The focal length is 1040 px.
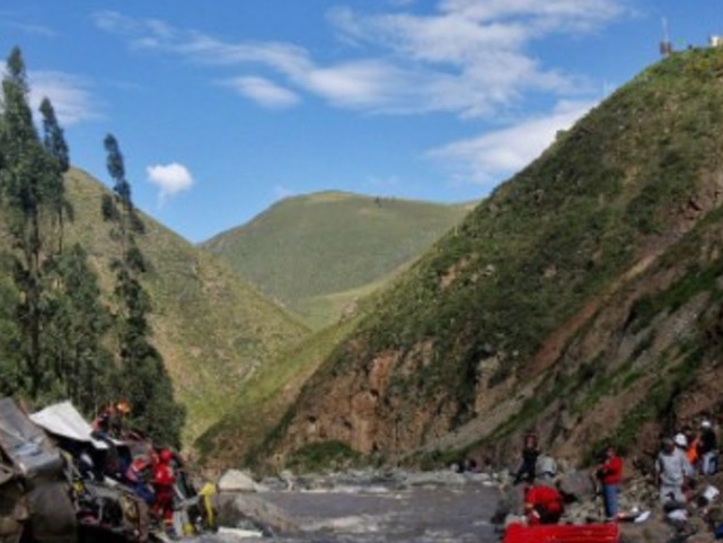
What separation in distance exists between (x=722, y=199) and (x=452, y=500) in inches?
1378

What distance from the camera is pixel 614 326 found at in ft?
150

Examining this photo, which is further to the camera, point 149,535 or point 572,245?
point 572,245

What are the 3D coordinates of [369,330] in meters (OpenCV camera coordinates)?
(0.61, 4.49, 79.58)

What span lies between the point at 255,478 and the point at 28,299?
17.8 meters

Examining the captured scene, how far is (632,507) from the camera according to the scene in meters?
21.1

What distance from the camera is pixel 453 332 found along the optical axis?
70108mm

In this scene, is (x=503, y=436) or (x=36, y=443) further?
(x=503, y=436)

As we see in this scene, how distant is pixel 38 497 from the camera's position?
17.4m

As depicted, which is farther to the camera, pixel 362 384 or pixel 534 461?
pixel 362 384

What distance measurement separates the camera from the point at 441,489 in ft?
132

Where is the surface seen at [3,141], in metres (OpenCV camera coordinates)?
(-26.66, -9.67, 77.64)

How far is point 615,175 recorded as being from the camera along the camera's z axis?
239ft

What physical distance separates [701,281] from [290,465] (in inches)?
1635

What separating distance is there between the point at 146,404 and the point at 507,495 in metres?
51.9

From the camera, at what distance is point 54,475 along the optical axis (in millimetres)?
17600

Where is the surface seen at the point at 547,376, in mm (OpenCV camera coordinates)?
(9248, 5217, 51700)

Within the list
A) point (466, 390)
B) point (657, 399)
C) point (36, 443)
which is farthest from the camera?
point (466, 390)

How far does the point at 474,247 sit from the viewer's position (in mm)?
79370

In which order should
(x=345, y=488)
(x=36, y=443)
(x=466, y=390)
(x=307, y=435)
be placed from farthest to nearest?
(x=307, y=435) → (x=466, y=390) → (x=345, y=488) → (x=36, y=443)

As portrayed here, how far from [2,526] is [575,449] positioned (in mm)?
20623

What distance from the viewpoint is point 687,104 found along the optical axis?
7403 cm

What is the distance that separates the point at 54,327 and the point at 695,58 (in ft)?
167
